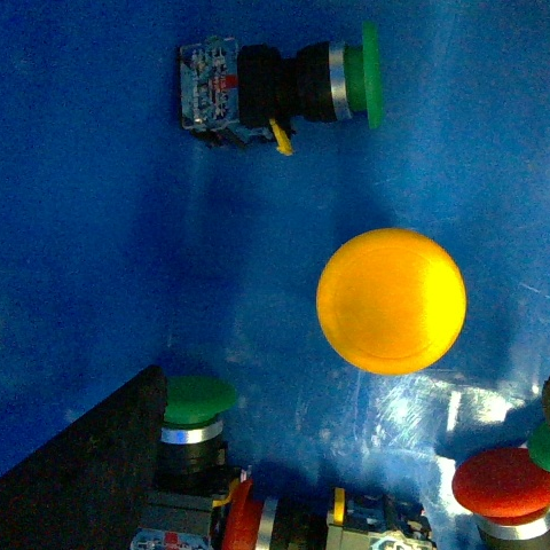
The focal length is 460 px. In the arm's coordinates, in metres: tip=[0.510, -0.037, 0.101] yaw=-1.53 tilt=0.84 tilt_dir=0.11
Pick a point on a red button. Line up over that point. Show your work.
Red button: pixel (509, 481)
Going straight down, the gripper lands at: (340, 402)
Error right in the picture ~ 0.059 m
Error up in the picture ~ -0.027 m
Picture right, in the arm's axes = (cos(yaw), sin(yaw)) = (cos(-1.53), sin(-1.53)) = (0.041, -0.999)
Picture up, in the arm's axes = (-sin(yaw), cos(yaw)) = (0.999, 0.041)
Move = error right * picture right + error up * picture up = 0.059 * (0.041, -0.999) + (-0.027) * (0.999, 0.041) = (-0.025, -0.060) m
New position = tip + move = (0.510, -0.037) + (-0.025, -0.060) = (0.485, -0.097) m
Length of the move = sqrt((-0.025)**2 + (-0.060)**2) = 0.065 m
Already lined up (within 0.02 m)? 0.065 >= 0.02, so no
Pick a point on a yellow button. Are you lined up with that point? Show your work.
Yellow button: pixel (391, 301)
Going straight down, the gripper lands at: (340, 402)
Error right in the picture ~ 0.011 m
Error up in the picture ~ 0.020 m
Picture right, in the arm's axes = (cos(yaw), sin(yaw)) = (cos(-1.53), sin(-1.53)) = (0.041, -0.999)
Picture up, in the arm's axes = (-sin(yaw), cos(yaw)) = (0.999, 0.041)
Move = error right * picture right + error up * picture up = 0.011 * (0.041, -0.999) + 0.020 * (0.999, 0.041) = (0.020, -0.010) m
New position = tip + move = (0.510, -0.037) + (0.020, -0.010) = (0.530, -0.047) m
Length of the move = sqrt(0.020**2 + (-0.010)**2) = 0.022 m
Lined up (within 0.02 m)? 0.022 >= 0.02, so no
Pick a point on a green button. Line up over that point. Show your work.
Green button: pixel (284, 86)
Going straight down, the gripper lands at: (340, 402)
Error right in the picture ~ -0.022 m
Error up in the picture ~ 0.107 m
Picture right, in the arm's axes = (cos(yaw), sin(yaw)) = (cos(-1.53), sin(-1.53)) = (0.041, -0.999)
Picture up, in the arm's axes = (-sin(yaw), cos(yaw)) = (0.999, 0.041)
Move = error right * picture right + error up * picture up = -0.022 * (0.041, -0.999) + 0.107 * (0.999, 0.041) = (0.106, 0.026) m
New position = tip + move = (0.510, -0.037) + (0.106, 0.026) = (0.616, -0.011) m
Length of the move = sqrt(0.106**2 + 0.026**2) = 0.109 m
Already lined up (within 0.02 m)? 0.109 >= 0.02, so no
